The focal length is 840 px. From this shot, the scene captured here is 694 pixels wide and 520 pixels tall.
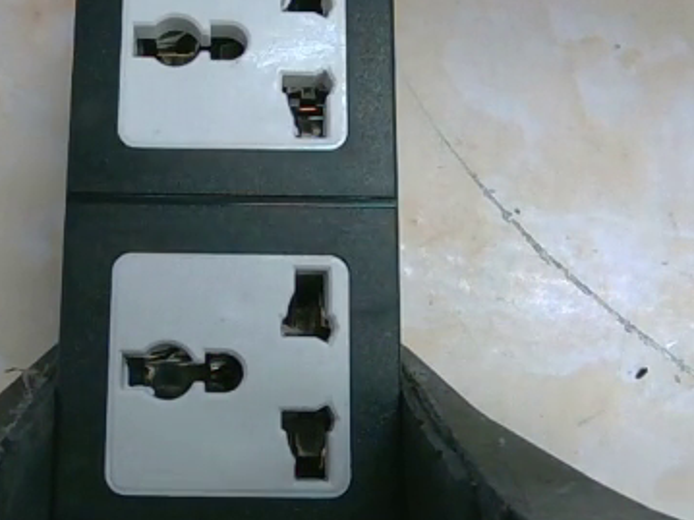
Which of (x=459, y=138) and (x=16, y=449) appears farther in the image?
(x=459, y=138)

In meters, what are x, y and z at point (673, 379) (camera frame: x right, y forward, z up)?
(0.058, 0.161, -0.022)

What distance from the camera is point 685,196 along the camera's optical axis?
17.0 centimetres

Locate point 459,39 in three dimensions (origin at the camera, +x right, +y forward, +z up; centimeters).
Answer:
(2.2, 17.4, 4.5)

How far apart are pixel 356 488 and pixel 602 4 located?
4.58 inches

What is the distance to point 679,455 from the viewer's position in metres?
0.158

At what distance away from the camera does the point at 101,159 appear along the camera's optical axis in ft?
0.387

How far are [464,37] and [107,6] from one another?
0.260ft

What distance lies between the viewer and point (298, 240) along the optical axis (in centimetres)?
12.0

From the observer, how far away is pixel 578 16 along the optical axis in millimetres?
178

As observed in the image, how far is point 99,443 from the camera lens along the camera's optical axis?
0.111 m

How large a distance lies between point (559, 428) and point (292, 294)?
0.209 ft

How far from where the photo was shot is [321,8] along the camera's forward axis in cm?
12.9

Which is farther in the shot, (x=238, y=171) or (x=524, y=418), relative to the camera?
(x=524, y=418)

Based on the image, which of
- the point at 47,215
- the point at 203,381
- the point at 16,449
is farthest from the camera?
the point at 47,215

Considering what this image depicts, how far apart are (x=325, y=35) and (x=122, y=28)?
3.0 cm

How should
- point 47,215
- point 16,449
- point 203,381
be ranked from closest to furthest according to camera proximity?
point 16,449
point 203,381
point 47,215

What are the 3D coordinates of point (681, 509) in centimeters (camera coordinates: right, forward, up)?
(5.8, 15.5, -4.4)

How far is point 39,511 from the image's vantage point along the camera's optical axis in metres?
0.104

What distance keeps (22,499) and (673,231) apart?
128 mm

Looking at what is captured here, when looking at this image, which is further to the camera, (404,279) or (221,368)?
(404,279)

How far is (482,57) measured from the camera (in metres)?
0.173
